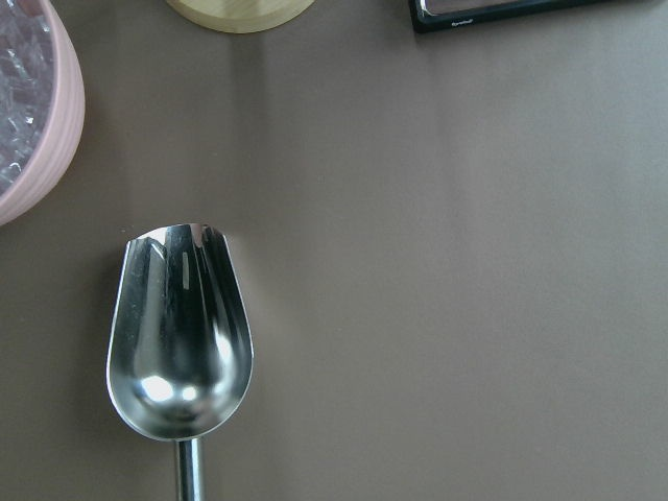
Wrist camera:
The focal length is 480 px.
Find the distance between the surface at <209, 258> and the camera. 0.347 metres
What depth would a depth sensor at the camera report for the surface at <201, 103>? 0.364 metres
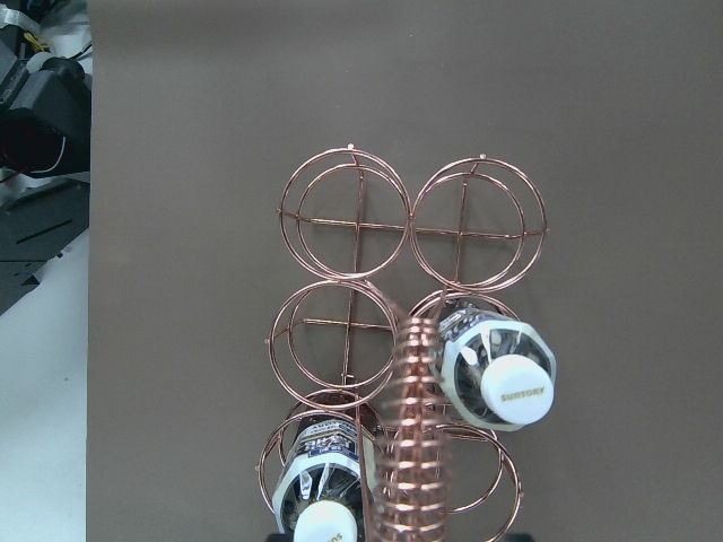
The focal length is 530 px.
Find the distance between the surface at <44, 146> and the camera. 0.508 metres
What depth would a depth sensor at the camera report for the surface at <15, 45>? 0.543 metres
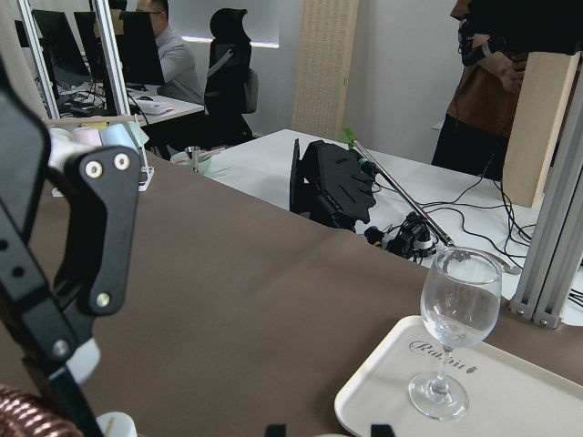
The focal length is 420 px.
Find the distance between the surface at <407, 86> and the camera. 2.668 metres
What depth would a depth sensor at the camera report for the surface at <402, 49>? 2.606 metres
